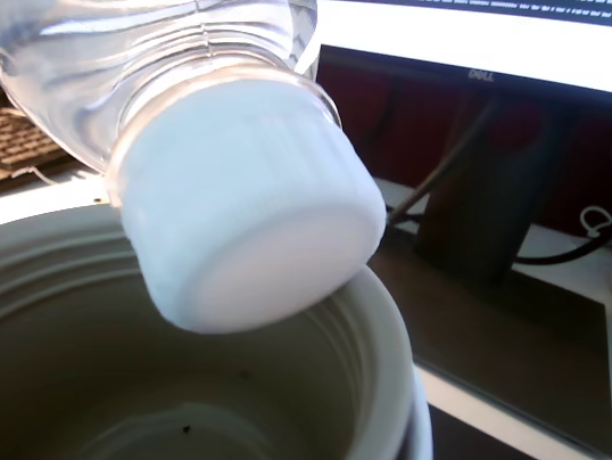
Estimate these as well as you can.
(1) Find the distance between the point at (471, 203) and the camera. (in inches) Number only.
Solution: 12.2
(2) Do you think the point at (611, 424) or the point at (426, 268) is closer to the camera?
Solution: point at (611, 424)
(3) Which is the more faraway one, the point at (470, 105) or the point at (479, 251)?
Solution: point at (479, 251)
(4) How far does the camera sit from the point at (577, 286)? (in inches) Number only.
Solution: 13.8
